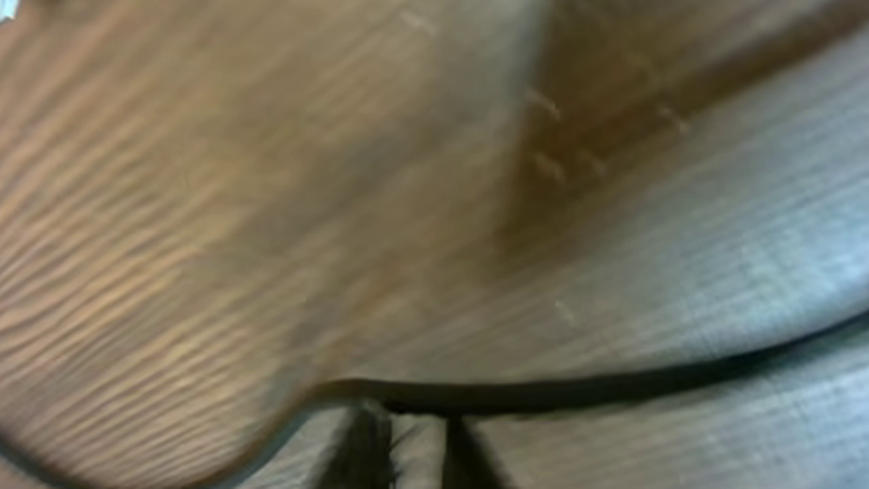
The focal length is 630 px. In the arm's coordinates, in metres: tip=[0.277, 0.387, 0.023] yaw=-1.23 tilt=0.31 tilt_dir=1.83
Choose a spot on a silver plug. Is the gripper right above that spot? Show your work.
Silver plug: at (4, 4)
Going straight down, the gripper lands at: (476, 322)
Offset right in the image ~ -0.103 m
Offset up in the image ~ 0.057 m
Image right, in the arm's axes = (cos(yaw), sin(yaw)) = (cos(-1.23), sin(-1.23)) = (0.334, -0.942)
Image up, in the arm's axes = (-sin(yaw), cos(yaw)) = (0.942, 0.334)
Move = offset right * image right + offset up * image up = -0.103 * (0.334, -0.942) + 0.057 * (0.942, 0.334) = (0.019, 0.116) m
Goal = tip + move = (0.277, 0.387) + (0.019, 0.116) = (0.296, 0.503) m
Distance to move = sqrt(0.019**2 + 0.116**2) = 0.118 m
Lined up (within 0.02 m)? 0.118 >= 0.02, so no
